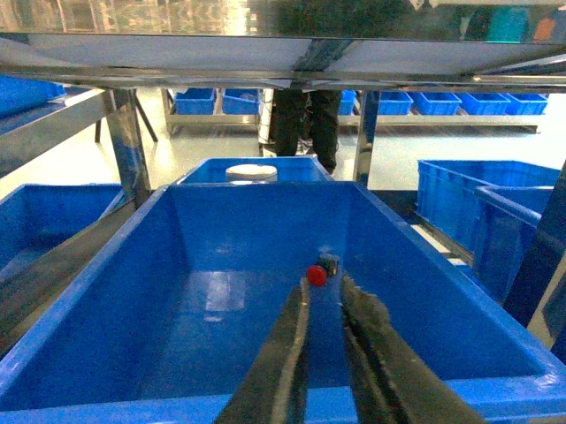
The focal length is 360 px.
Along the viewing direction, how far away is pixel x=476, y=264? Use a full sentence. Pixel x=476, y=264 lies at roughly 677 millimeters from the camera.
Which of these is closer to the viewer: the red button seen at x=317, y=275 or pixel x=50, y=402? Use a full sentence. Checking the red button seen at x=317, y=275 against pixel x=50, y=402, the one with less depth is pixel x=50, y=402.
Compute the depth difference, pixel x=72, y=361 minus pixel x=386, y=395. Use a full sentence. Taking pixel x=386, y=395 as the reference, pixel x=72, y=361 is farther away by 212 millimeters.
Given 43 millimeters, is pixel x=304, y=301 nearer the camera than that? No.
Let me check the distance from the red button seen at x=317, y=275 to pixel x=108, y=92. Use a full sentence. Taking depth into account, the red button seen at x=317, y=275 and pixel x=108, y=92 are 693 millimeters apart.
